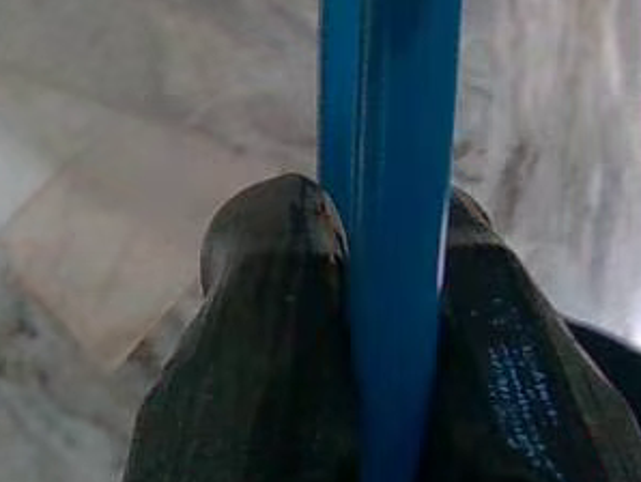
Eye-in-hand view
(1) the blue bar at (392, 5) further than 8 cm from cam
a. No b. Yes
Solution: a
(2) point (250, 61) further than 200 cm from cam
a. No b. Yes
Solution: a
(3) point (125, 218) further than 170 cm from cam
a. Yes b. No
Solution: b
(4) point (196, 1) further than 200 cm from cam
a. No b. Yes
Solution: a
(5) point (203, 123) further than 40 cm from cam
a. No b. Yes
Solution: b
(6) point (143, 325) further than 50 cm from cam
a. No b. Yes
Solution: b
